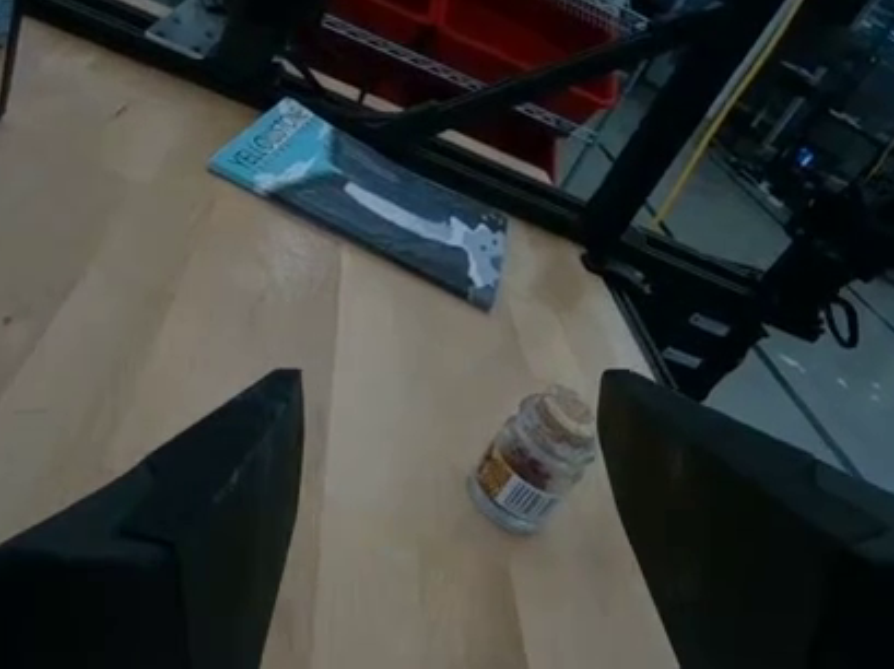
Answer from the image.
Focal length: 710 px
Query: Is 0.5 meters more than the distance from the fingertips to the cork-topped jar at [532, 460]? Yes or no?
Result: Yes
